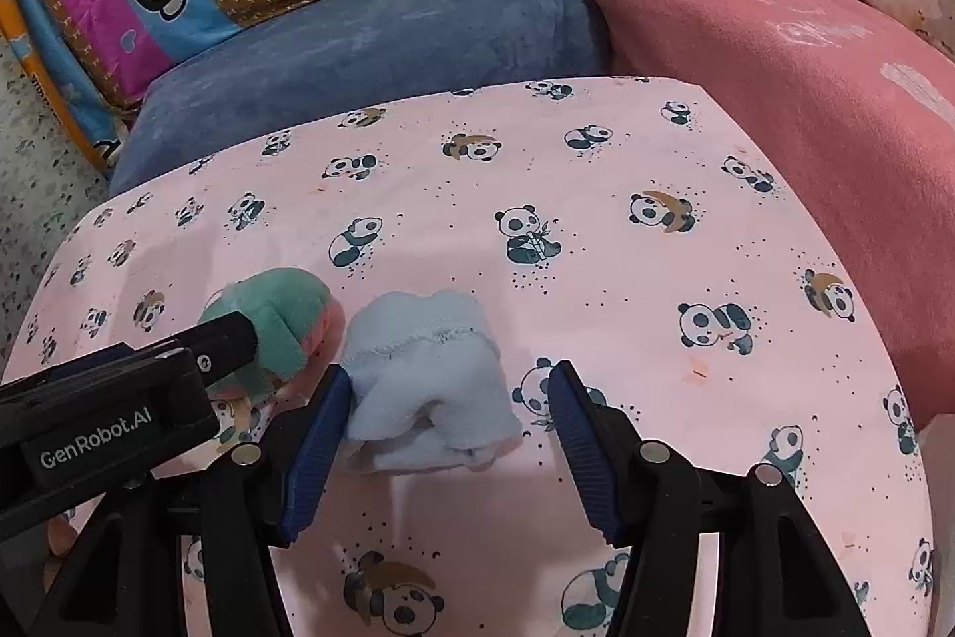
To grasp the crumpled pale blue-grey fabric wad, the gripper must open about 45 mm.
